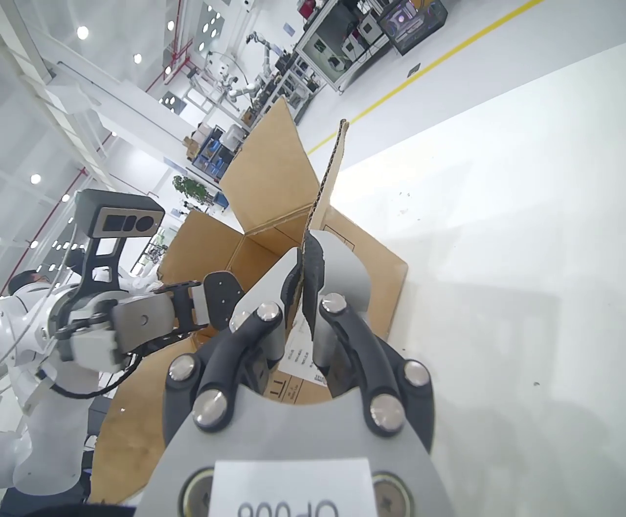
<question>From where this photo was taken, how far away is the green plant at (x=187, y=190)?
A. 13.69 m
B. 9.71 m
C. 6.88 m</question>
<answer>C</answer>
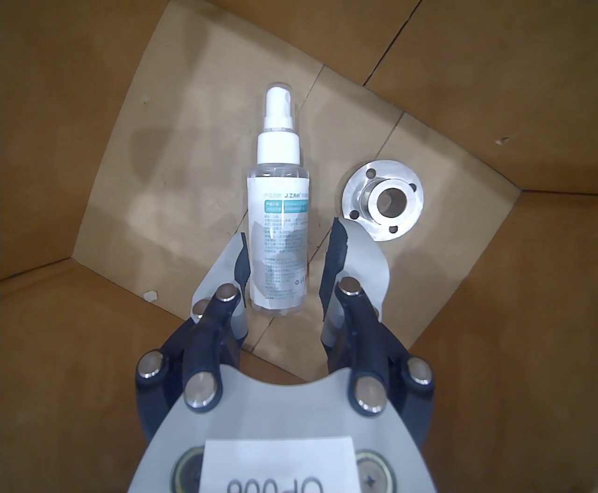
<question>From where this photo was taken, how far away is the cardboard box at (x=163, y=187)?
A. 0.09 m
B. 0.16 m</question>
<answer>B</answer>
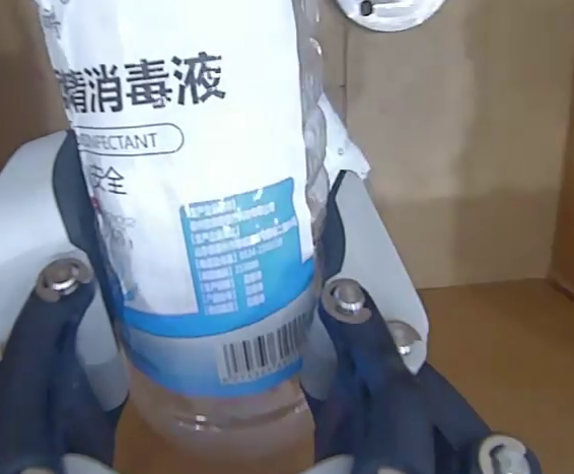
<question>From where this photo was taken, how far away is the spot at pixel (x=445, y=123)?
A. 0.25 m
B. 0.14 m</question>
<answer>A</answer>
